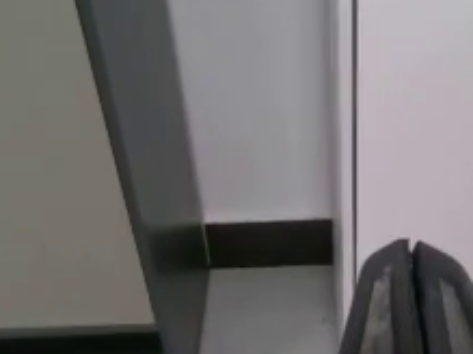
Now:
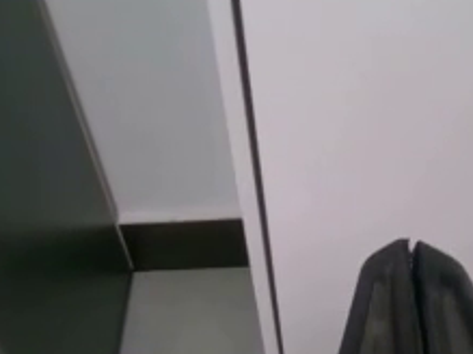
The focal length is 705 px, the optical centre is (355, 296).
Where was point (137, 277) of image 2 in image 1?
[213, 273]
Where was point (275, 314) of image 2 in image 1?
[351, 234]
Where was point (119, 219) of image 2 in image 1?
[205, 219]
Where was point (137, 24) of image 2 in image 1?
[239, 59]
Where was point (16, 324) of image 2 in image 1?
[156, 252]
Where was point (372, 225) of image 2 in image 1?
[425, 155]
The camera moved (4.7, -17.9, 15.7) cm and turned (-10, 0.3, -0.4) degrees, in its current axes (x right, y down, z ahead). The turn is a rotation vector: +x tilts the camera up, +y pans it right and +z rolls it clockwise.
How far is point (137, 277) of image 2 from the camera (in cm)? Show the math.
Same point in image 1: (213, 273)
Lens distortion: small
With the camera's turn undone = (213, 273) rotated by (10, -0.3, 0.4) degrees = (207, 147)
Shift in y = 147 − 277 = -130 px
Pixels from centre = 147 − 296 = -149 px
Depth = (focal length × move down − pixels from centre × move ahead) / shift = (705 × (-17.9) − (-149) × 15.7) / (-130) = (-12619.5 − (-2339.3)) / (-130) = -10280.2 / (-130) = 79.1 cm
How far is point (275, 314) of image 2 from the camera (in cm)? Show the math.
Same point in image 1: (351, 234)
Lens distortion: small
With the camera's turn undone = (351, 234) rotated by (10, -0.3, 0.4) degrees = (348, 107)
Shift in y = 107 − 314 = -207 px
Pixels from centre = 107 − 296 = -189 px
Depth = (focal length × move down − pixels from centre × move ahead) / shift = (705 × (-17.9) − (-189) × 15.7) / (-207) = (-12619.5 − (-2967.3)) / (-207) = -9652.2 / (-207) = 46.6 cm
